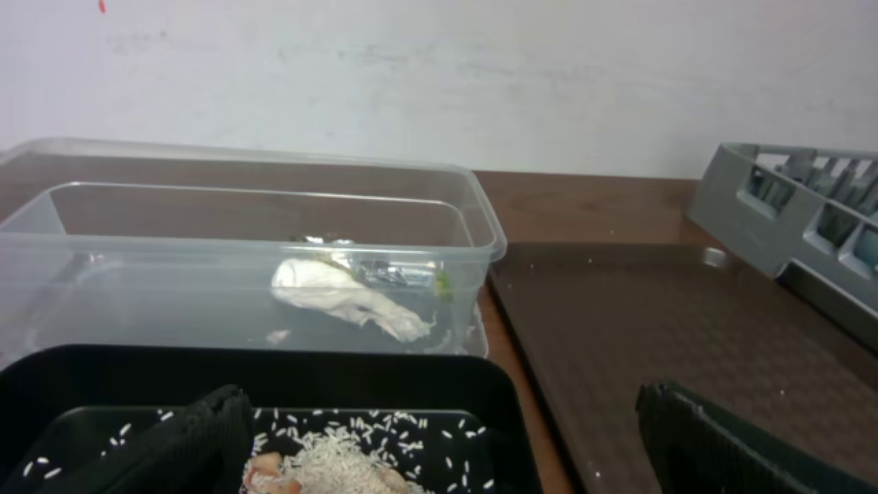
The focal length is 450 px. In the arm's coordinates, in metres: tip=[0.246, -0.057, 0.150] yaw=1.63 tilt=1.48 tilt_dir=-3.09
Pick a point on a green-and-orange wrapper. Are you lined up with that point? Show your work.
Green-and-orange wrapper: at (442, 286)
Spot straight below the gripper: below the picture
Offset right in the picture ≈ 0.013 m
Offset up in the picture ≈ 0.167 m
Picture right, in the arm's axes = (cos(yaw), sin(yaw)) = (cos(1.63), sin(1.63)) = (-0.059, 0.998)
Picture up, in the arm's axes = (-sin(yaw), cos(yaw)) = (-0.998, -0.059)
Move = offset right * picture right + offset up * picture up = 0.013 * (-0.059, 0.998) + 0.167 * (-0.998, -0.059) = (-0.167, 0.003) m
Target = tip + move = (0.246, -0.057) + (-0.167, 0.003) = (0.079, -0.054) m
Distance to move = sqrt((-0.167)^2 + 0.003^2) = 0.167 m
Lined up (within 0.02 m)? 0.167 >= 0.02, so no
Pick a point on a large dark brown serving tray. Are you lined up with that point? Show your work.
Large dark brown serving tray: at (659, 316)
Spot straight below the gripper: below the picture
Offset right in the picture ≈ 0.220 m
Offset up in the picture ≈ 0.246 m
Picture right, in the arm's axes = (cos(yaw), sin(yaw)) = (cos(1.63), sin(1.63)) = (-0.059, 0.998)
Picture up, in the arm's axes = (-sin(yaw), cos(yaw)) = (-0.998, -0.059)
Move = offset right * picture right + offset up * picture up = 0.220 * (-0.059, 0.998) + 0.246 * (-0.998, -0.059) = (-0.258, 0.205) m
Target = tip + move = (0.246, -0.057) + (-0.258, 0.205) = (-0.012, 0.148) m
Distance to move = sqrt((-0.258)^2 + 0.205^2) = 0.330 m
Lined up (within 0.02 m)? 0.330 >= 0.02, so no
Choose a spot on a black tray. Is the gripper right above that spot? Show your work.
Black tray: at (275, 371)
Spot straight below the gripper: below the picture
Offset right in the picture ≈ -0.079 m
Offset up in the picture ≈ 0.120 m
Picture right, in the arm's axes = (cos(yaw), sin(yaw)) = (cos(1.63), sin(1.63)) = (-0.059, 0.998)
Picture up, in the arm's axes = (-sin(yaw), cos(yaw)) = (-0.998, -0.059)
Move = offset right * picture right + offset up * picture up = -0.079 * (-0.059, 0.998) + 0.120 * (-0.998, -0.059) = (-0.115, -0.086) m
Target = tip + move = (0.246, -0.057) + (-0.115, -0.086) = (0.131, -0.143) m
Distance to move = sqrt((-0.115)^2 + (-0.086)^2) = 0.144 m
Lined up (within 0.02 m)? 0.144 >= 0.02, so no
